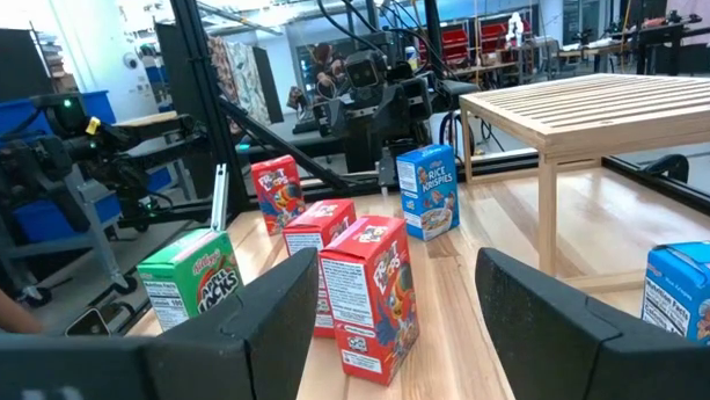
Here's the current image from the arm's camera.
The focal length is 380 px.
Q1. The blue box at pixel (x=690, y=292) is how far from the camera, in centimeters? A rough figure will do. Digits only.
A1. 19

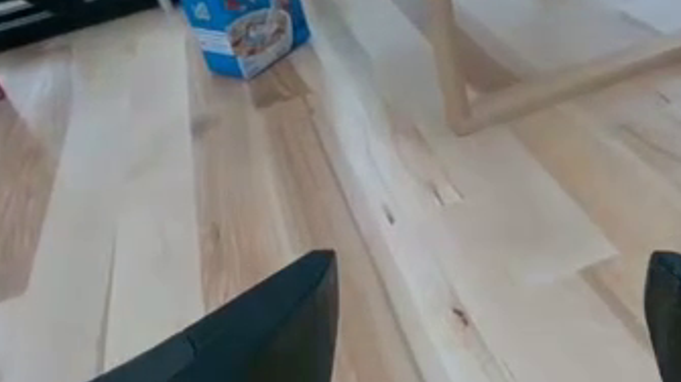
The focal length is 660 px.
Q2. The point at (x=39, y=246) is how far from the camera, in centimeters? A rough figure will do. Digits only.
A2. 39

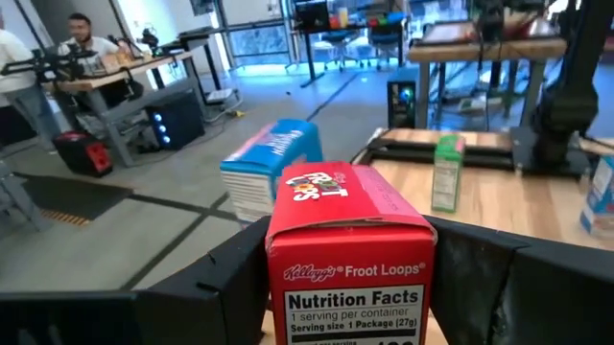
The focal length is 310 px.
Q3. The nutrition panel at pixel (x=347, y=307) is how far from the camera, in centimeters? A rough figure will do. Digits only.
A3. 8

